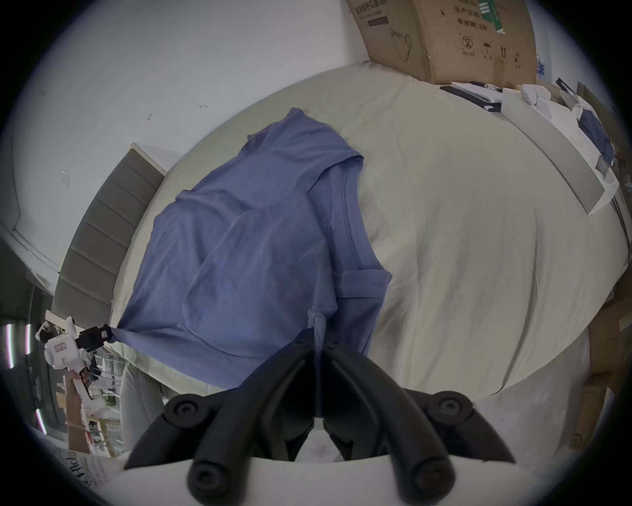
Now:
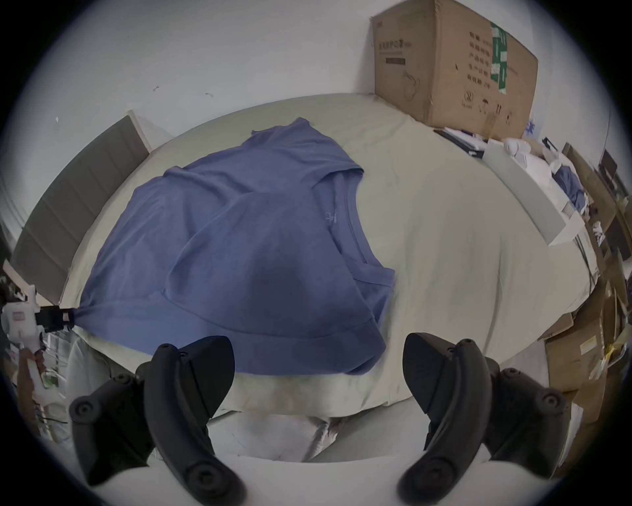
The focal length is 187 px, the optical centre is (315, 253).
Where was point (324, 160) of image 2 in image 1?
[319, 154]
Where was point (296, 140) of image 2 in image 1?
[290, 135]
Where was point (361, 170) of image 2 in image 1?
[360, 157]
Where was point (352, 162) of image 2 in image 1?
[349, 150]
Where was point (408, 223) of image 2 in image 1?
[421, 214]
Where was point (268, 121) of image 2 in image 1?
[263, 119]
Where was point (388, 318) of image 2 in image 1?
[396, 339]
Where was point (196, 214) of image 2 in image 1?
[205, 239]
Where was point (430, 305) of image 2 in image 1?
[448, 320]
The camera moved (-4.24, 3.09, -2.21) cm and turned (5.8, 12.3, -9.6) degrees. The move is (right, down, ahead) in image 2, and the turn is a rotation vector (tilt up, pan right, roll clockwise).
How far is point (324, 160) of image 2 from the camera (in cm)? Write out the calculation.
Same point in image 1: (319, 154)
Lens distortion: too large to triangulate
Depth by eye ~ 29.1 cm
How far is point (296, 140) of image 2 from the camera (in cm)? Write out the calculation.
Same point in image 1: (290, 135)
Lens distortion: too large to triangulate
Depth by eye ~ 36.7 cm
